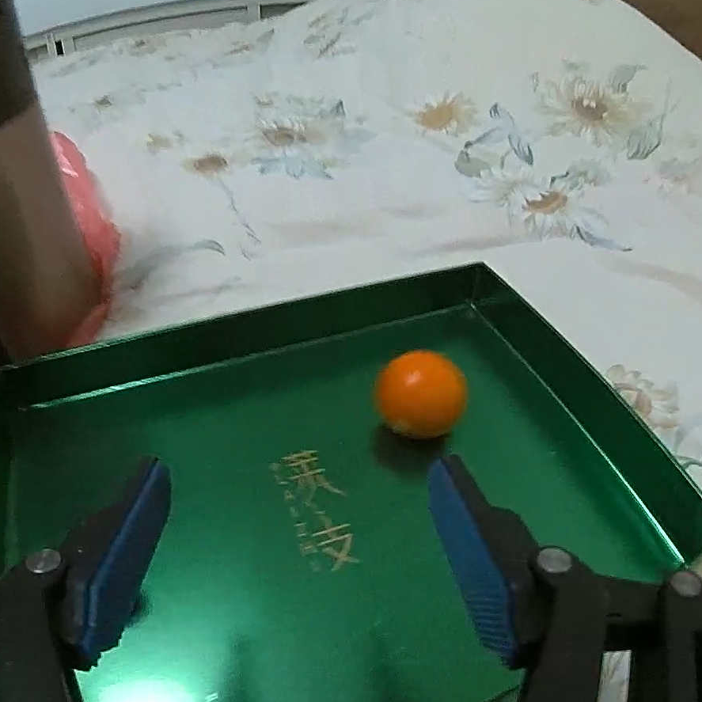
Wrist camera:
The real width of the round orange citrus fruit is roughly 4.3 centimetres.
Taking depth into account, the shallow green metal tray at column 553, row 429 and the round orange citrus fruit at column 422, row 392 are 8.5 centimetres apart.
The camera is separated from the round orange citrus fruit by 20.7 centimetres.
